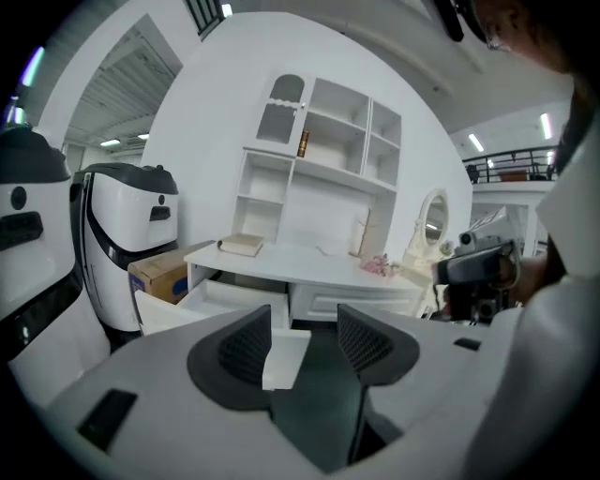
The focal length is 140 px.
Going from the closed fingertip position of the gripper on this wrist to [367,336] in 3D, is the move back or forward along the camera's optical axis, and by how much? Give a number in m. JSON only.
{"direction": "back", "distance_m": 0.052}

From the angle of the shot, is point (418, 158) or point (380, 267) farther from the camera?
point (418, 158)

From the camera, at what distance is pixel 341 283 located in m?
0.468

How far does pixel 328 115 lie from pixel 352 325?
3.282 feet

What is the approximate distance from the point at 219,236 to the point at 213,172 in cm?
46.8

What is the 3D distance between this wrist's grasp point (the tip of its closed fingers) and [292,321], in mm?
437

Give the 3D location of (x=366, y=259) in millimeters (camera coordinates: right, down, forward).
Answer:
(351, 107, 737)

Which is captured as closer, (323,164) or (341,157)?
(323,164)

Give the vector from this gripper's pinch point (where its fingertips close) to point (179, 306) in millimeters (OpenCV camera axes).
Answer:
(-368, 142, 206)

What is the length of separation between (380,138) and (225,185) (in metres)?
1.102

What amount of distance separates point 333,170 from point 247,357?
87.4 cm

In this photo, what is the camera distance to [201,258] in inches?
15.99

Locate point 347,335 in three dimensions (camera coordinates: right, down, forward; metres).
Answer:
(0.028, 0.059, 0.076)

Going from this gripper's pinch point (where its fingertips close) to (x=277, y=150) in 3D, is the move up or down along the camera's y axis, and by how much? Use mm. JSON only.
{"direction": "up", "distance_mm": 526}

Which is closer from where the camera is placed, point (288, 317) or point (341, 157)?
point (288, 317)

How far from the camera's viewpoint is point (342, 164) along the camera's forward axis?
38.62 inches

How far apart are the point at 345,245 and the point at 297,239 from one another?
388 millimetres

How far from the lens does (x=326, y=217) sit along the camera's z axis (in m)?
1.045

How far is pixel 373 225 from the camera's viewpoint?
3.281 feet

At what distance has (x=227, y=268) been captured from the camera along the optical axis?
40.5cm

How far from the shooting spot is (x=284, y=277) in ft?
1.426

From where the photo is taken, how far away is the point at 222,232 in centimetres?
94.9

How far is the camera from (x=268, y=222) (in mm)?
982

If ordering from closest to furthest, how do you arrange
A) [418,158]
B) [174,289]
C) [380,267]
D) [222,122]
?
[174,289] < [380,267] < [222,122] < [418,158]

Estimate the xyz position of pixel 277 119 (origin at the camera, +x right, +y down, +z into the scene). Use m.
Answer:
(-0.134, -0.664, 0.636)

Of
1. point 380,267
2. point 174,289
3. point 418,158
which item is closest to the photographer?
point 174,289

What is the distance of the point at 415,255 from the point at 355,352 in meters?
1.562
